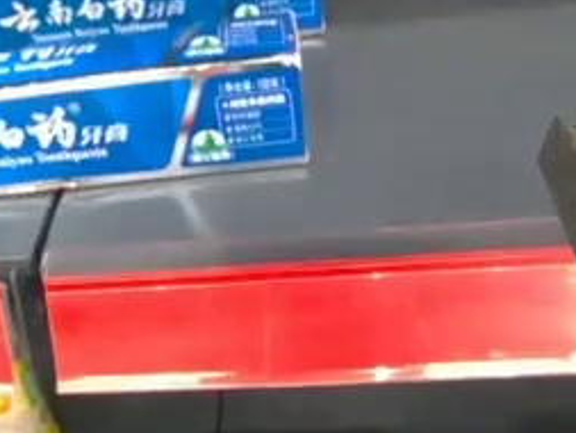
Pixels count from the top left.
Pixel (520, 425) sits 0.69 meters from the camera.
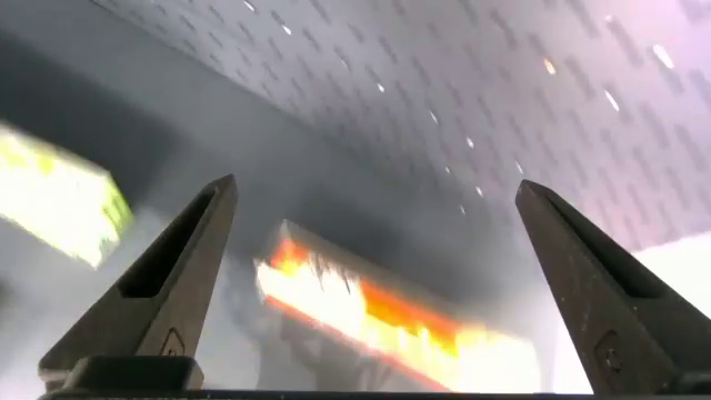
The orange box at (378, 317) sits 0.23 meters from the camera.
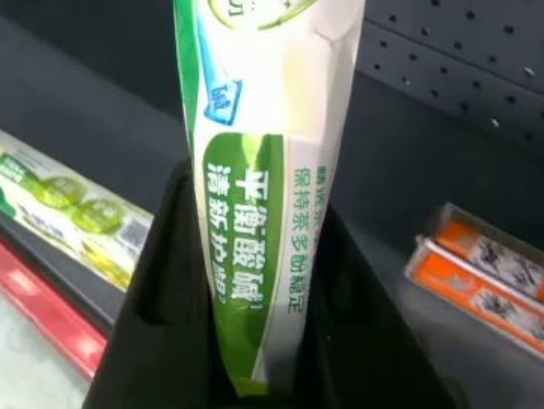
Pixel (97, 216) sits 0.29 meters from the camera.
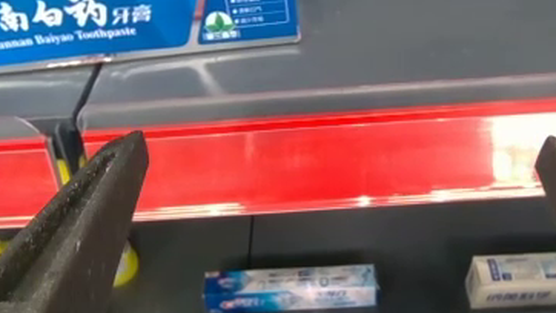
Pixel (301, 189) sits 0.21 meters from the camera.
